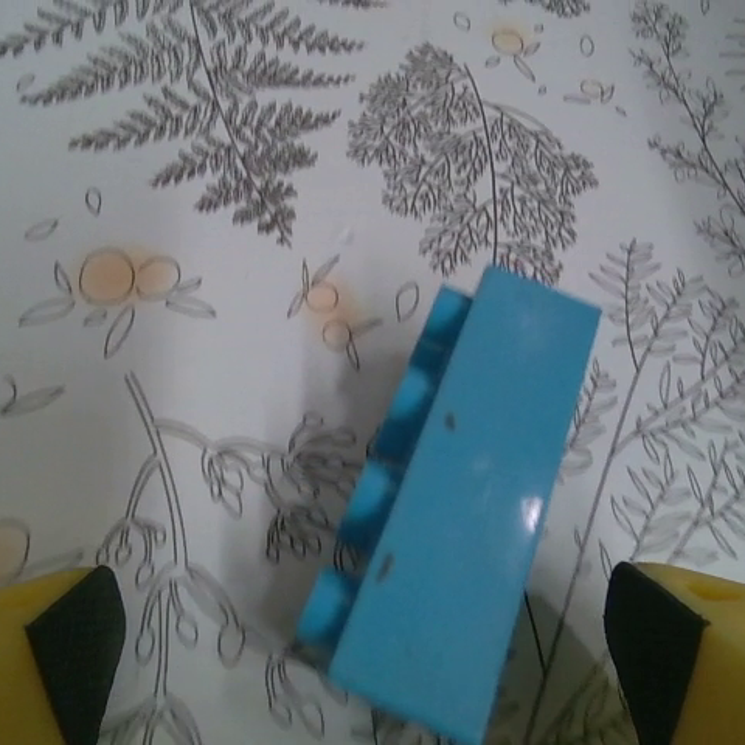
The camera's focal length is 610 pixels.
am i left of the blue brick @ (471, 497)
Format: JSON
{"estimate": true}

